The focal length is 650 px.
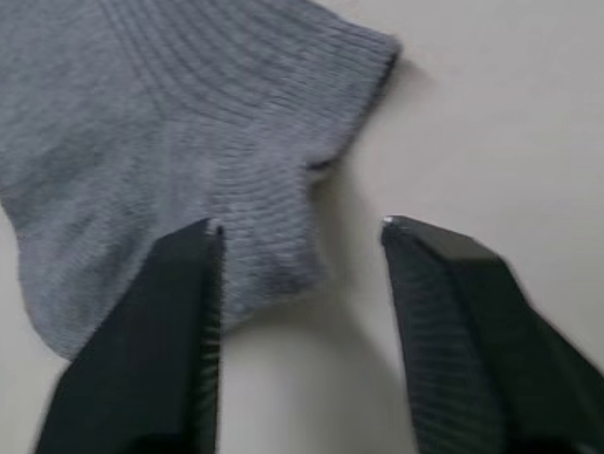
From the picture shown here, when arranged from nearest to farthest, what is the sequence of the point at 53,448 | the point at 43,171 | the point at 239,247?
the point at 53,448 < the point at 239,247 < the point at 43,171

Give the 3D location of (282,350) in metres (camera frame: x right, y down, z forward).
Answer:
(-0.004, 0.022, 0.121)

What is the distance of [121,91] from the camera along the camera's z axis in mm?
149

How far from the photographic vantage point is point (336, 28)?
0.139 meters

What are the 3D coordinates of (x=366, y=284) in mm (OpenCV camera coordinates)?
(12, 10, 121)

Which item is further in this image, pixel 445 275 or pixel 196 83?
pixel 196 83

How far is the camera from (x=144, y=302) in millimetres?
72

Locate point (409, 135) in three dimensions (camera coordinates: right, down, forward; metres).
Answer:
(0.021, -0.018, 0.130)

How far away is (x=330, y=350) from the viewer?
0.389 feet

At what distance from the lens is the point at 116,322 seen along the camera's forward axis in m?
0.069

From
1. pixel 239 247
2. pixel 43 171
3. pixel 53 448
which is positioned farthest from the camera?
pixel 43 171

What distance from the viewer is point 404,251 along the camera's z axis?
9.7cm

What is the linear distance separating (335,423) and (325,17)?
84 mm

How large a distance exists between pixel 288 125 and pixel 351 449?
6.4cm

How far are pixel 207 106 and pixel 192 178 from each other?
1.9 centimetres

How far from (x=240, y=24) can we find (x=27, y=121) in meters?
0.058

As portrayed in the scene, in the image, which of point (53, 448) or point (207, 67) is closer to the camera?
point (53, 448)

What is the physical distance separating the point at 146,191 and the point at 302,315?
44 millimetres

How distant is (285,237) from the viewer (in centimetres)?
12.1

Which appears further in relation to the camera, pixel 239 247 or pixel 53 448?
pixel 239 247

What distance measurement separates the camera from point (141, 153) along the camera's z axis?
0.464 ft

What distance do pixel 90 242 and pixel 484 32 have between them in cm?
9.3

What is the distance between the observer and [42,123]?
15.2 centimetres
